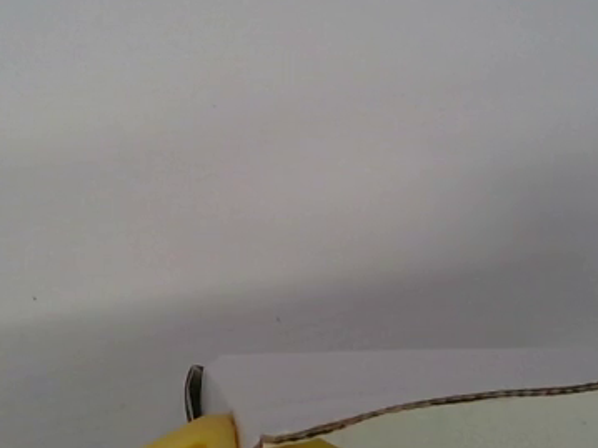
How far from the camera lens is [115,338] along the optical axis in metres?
0.207

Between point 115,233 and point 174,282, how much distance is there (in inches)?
1.07

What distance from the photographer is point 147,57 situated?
27.6cm

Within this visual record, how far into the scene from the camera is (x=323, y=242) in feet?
0.825

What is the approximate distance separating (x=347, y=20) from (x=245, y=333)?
17.9 centimetres

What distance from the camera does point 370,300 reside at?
24.4 centimetres

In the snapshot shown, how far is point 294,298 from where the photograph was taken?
234 millimetres

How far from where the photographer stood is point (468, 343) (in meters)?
0.247

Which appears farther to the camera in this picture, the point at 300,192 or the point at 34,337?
the point at 300,192

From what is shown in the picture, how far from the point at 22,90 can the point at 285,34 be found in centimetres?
12.5

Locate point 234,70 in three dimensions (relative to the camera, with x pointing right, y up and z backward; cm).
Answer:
(-2.9, 6.7, -28.6)

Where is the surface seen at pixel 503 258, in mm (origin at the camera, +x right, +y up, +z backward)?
(83, -14, -274)

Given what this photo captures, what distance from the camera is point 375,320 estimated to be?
240 millimetres

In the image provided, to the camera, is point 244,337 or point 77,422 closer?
point 77,422

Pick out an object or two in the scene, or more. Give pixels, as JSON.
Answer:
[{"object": "paper box", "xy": [463, 388]}]

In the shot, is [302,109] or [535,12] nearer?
[302,109]

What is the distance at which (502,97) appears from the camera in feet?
1.080

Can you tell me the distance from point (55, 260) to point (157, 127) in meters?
0.071
